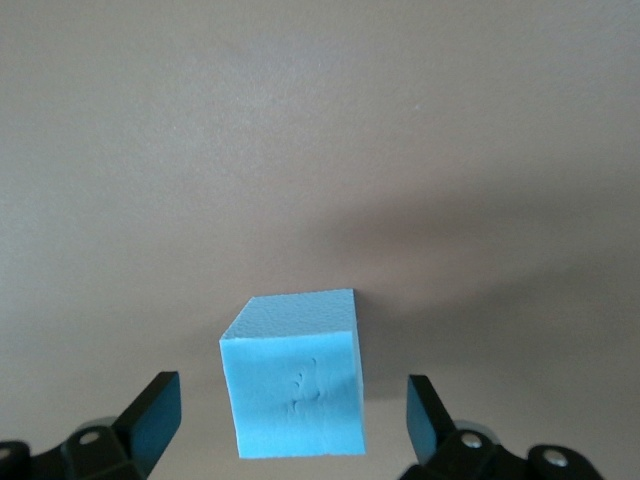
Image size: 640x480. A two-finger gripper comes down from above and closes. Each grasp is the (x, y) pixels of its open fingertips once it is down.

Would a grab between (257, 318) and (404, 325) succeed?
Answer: No

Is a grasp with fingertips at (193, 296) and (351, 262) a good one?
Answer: No

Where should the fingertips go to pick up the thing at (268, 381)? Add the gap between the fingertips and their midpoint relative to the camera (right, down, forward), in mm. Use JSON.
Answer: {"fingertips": [[221, 375], [386, 340]], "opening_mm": 87, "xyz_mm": [-11, 59, 194]}

